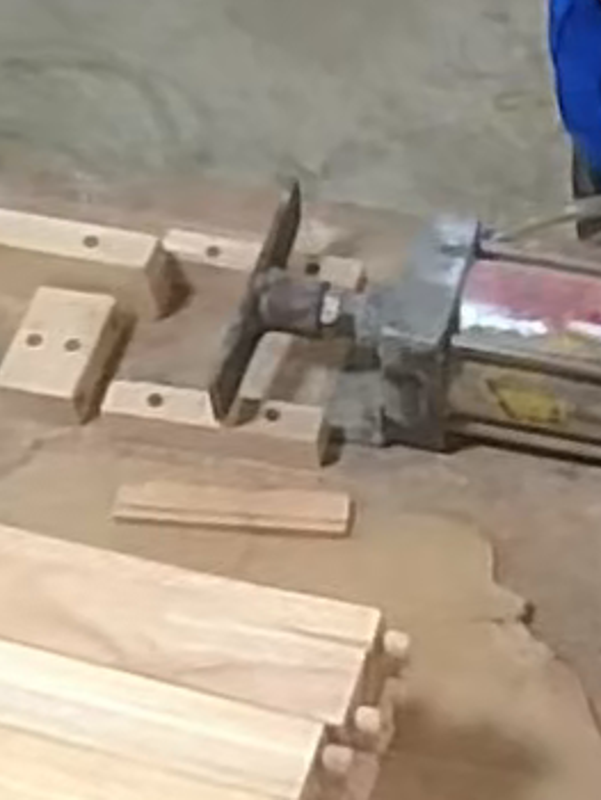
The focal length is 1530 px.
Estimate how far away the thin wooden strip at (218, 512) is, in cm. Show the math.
Edge pixels: (114, 498), (352, 514)
Physical size: about 13.0 cm
Size in the image = sqrt((352 - 114)^2 + (514 - 498)^2) = 239 px
Distance = focal length * physical size / size in the image = 1530 * 13.0 / 239 = 83.2 cm
